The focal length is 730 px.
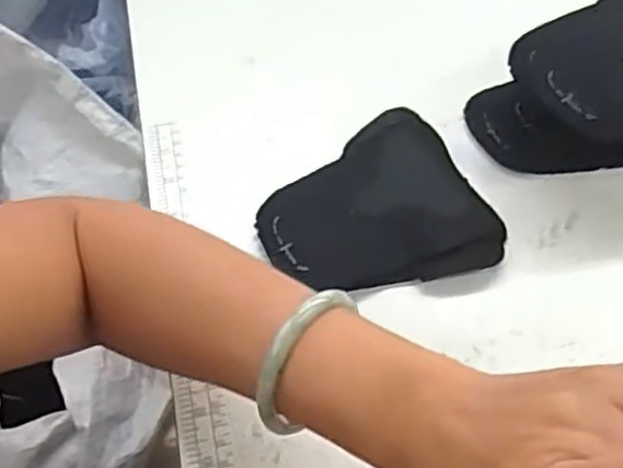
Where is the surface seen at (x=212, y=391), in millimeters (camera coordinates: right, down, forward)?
(-52, 81, 389)

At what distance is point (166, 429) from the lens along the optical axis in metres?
0.562

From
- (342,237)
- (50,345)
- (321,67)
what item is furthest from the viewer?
(321,67)

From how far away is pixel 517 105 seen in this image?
493 millimetres

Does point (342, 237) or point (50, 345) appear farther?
point (342, 237)

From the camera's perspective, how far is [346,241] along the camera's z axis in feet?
1.400

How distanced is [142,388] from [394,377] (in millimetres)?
353

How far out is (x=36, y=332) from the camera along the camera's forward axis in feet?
1.118

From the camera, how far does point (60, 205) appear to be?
35.8 centimetres

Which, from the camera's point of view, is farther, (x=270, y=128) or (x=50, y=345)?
(x=270, y=128)

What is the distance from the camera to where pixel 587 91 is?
0.428 metres

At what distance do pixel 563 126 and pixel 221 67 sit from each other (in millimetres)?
333

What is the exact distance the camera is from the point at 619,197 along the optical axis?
47.2 centimetres

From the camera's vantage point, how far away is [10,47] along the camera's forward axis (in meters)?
0.678

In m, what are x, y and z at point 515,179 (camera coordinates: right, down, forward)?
(0.130, -0.036, 0.472)

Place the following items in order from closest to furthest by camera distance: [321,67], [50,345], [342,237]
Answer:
[50,345] → [342,237] → [321,67]

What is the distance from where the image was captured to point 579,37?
1.471 feet

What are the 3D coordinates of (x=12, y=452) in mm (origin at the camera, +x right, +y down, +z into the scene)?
(-212, 153, 524)

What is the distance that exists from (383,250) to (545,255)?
0.330 feet

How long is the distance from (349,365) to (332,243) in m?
0.160

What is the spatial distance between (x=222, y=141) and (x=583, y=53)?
0.355 metres

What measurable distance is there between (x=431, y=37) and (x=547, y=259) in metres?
0.297

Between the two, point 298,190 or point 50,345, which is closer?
point 50,345
